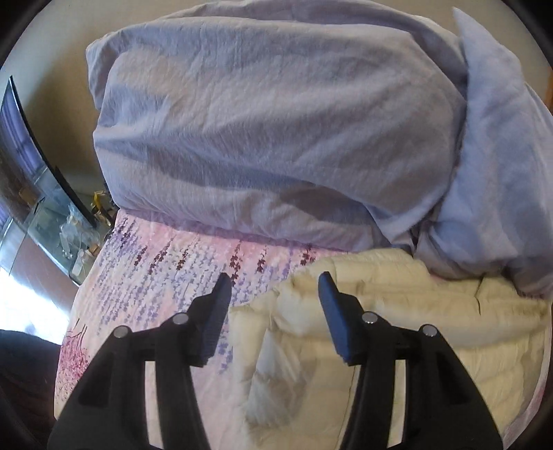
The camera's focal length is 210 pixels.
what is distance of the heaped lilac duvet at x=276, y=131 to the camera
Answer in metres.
0.182 m
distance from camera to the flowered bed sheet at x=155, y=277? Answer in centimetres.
28.2 cm
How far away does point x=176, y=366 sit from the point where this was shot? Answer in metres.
0.056 m
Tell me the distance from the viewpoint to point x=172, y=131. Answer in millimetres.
196 mm
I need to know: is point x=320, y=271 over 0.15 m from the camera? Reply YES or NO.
YES
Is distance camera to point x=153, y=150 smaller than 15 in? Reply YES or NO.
YES
